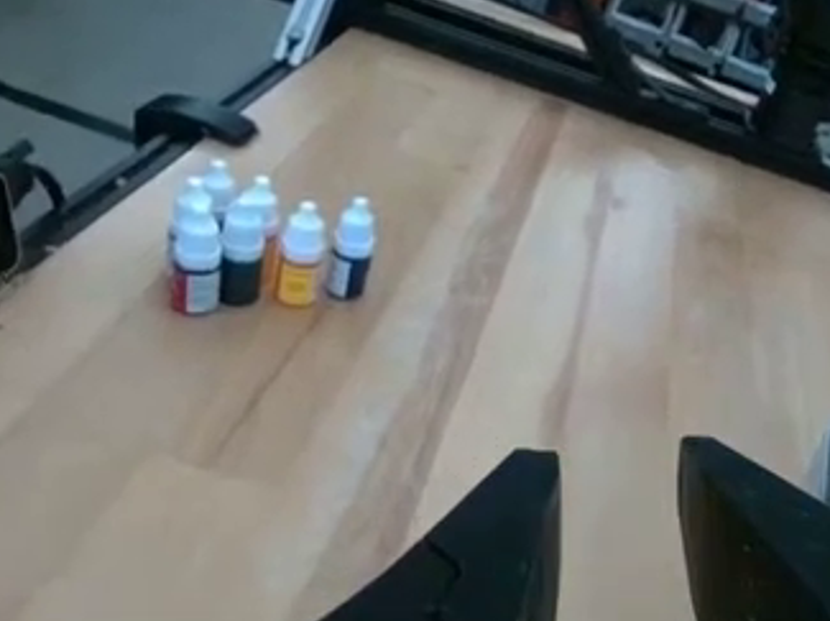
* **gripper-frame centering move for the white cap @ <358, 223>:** 9 cm to the left / 3 cm down
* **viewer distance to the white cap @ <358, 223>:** 37 cm
